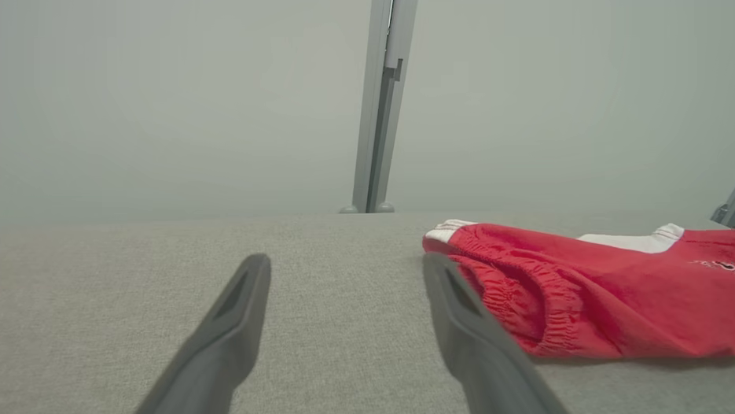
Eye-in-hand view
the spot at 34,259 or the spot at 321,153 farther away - The spot at 321,153
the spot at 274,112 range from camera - 61.5 cm
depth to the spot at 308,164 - 66.8 cm
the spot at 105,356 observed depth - 20.2 cm
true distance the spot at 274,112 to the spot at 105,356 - 47.3 cm
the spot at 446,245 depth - 29.1 cm
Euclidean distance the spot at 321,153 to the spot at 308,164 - 2.9 cm
